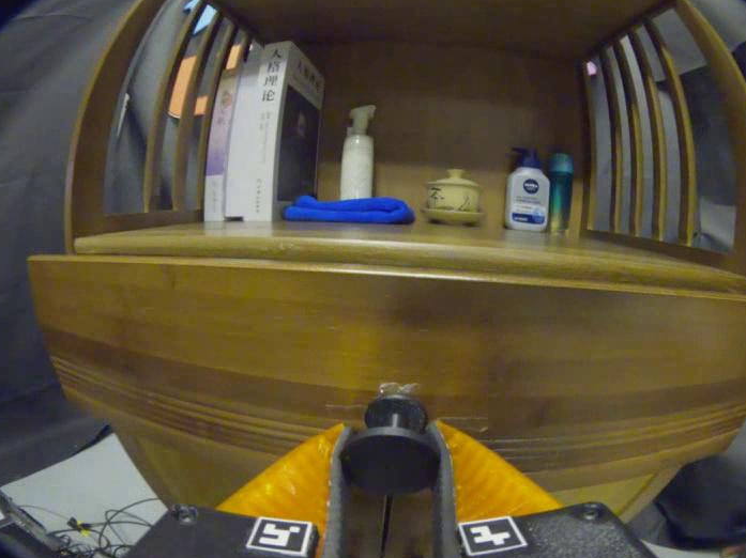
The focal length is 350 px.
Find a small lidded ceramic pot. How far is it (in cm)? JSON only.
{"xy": [453, 197], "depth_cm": 42.0}
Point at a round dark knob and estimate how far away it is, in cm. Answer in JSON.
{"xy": [392, 450], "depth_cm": 10.5}
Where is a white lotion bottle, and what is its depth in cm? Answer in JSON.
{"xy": [526, 191], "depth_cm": 45.2}
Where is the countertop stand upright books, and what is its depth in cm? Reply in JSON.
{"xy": [268, 136], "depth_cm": 33.3}
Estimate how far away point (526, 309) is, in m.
0.133
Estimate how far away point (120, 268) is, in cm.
14.8
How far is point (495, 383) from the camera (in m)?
0.142
